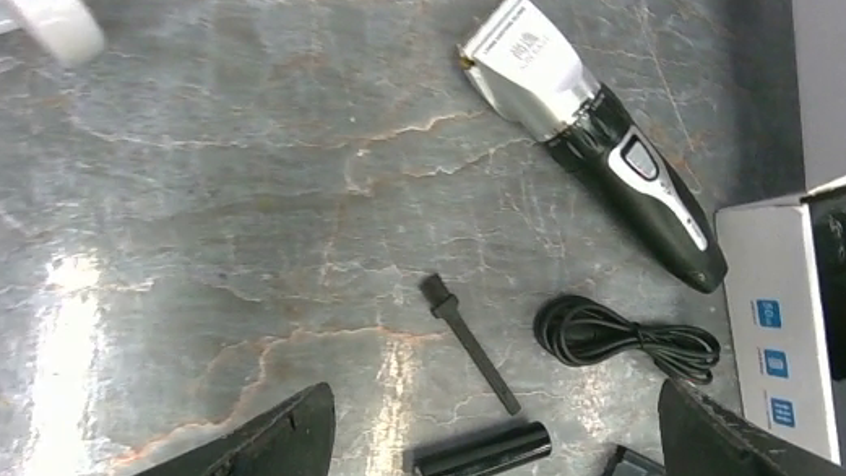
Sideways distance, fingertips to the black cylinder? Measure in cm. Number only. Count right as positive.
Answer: -2.6
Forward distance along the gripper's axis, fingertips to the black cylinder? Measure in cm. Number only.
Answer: 5.0
